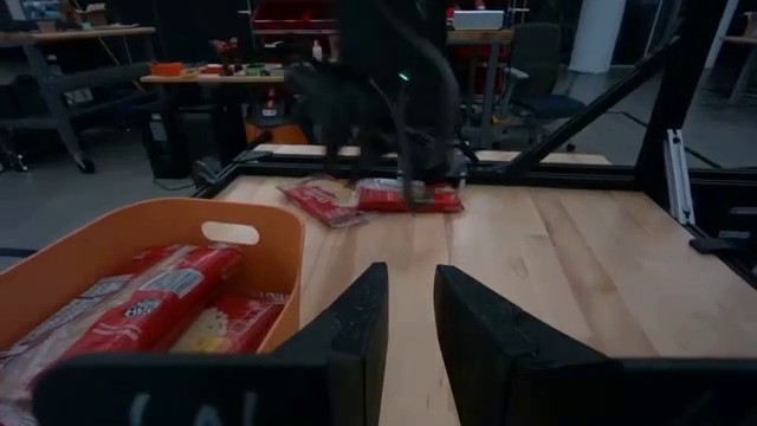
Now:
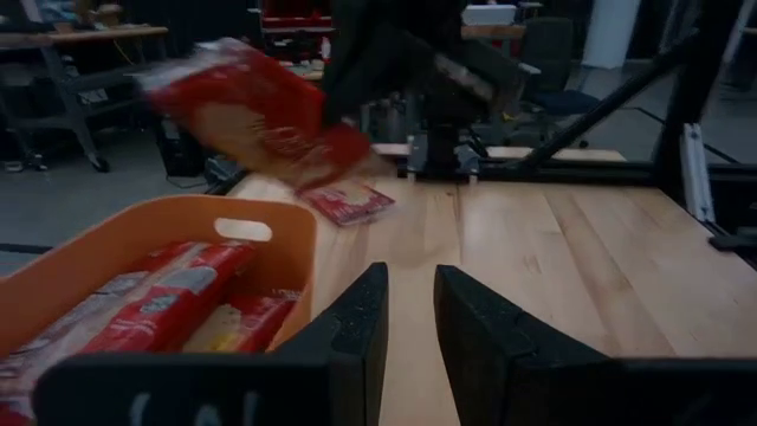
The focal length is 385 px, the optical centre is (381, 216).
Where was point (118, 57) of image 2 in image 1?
[104, 56]
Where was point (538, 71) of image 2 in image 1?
[526, 75]
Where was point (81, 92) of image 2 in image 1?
[66, 92]
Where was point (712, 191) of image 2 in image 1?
[693, 194]
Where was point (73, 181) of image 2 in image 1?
[57, 183]
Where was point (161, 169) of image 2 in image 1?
[148, 171]
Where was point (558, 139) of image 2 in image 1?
[545, 143]
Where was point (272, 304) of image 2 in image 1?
[260, 308]
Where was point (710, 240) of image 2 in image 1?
[691, 243]
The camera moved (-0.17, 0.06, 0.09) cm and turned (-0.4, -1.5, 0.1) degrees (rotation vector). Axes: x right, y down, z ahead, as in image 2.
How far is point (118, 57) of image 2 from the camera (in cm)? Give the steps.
In image 1: (104, 56)
Lens distortion: small
Corrected for the turn = (104, 56) rotated by (0.4, 1.5, -0.1) degrees = (118, 56)
Parallax in y = 56 - 57 = -1 px, too small to triangulate
Depth ≈ 371.6 cm
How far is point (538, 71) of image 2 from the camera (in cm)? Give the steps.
In image 1: (526, 75)
Lens distortion: small
Corrected for the turn = (526, 75) rotated by (0.4, 1.5, -0.1) degrees = (538, 70)
Parallax in y = 70 - 71 = -1 px, too small to triangulate
Depth ≈ 267.9 cm
